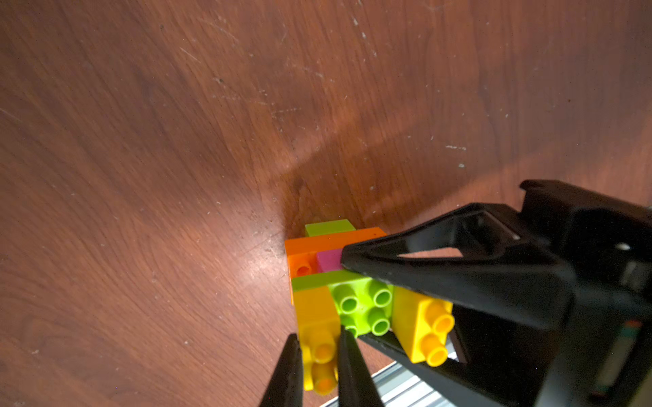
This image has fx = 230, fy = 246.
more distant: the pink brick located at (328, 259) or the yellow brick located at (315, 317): pink brick
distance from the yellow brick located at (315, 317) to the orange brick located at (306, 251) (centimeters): 4.6
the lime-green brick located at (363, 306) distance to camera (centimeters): 11.5
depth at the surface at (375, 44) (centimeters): 13.1
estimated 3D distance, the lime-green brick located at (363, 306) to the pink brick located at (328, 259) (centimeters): 2.8
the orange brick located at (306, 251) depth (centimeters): 12.8
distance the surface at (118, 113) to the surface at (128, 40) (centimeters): 3.3
